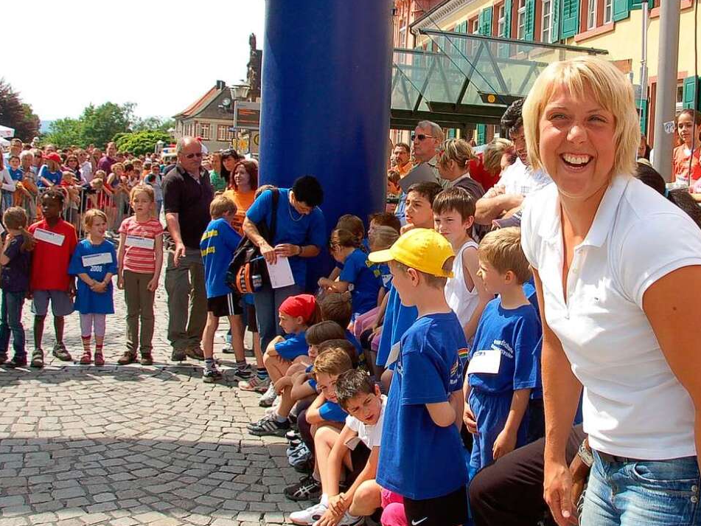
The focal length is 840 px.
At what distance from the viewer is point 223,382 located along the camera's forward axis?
725 cm

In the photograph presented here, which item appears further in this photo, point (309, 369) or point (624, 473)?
point (309, 369)

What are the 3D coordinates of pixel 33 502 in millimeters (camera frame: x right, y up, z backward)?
(-1676, -1263, -4446)

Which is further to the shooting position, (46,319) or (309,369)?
(46,319)

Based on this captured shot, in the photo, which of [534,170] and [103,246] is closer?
[534,170]

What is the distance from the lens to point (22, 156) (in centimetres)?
1848

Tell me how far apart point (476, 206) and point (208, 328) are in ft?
11.3

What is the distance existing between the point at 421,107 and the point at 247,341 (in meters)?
6.68

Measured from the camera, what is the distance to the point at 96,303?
25.7 ft

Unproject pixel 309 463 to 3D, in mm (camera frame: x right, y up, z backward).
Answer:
(-240, -1187, -4975)

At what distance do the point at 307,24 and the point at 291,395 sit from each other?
331 cm

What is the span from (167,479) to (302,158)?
3.25 m

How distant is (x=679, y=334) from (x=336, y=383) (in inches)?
102

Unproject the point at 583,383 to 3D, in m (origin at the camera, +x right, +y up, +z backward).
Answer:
(0.57, -0.30, -2.05)

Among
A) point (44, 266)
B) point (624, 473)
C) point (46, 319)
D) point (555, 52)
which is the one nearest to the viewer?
point (624, 473)

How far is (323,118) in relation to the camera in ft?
23.3

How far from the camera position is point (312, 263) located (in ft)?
23.0

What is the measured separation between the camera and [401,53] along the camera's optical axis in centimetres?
1402

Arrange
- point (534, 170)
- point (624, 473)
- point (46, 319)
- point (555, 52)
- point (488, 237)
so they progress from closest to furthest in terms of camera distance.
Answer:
1. point (624, 473)
2. point (534, 170)
3. point (488, 237)
4. point (46, 319)
5. point (555, 52)

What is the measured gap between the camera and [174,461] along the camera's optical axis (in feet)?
16.9

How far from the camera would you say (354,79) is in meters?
7.13

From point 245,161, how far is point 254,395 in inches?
101

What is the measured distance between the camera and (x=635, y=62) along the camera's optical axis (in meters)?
17.9
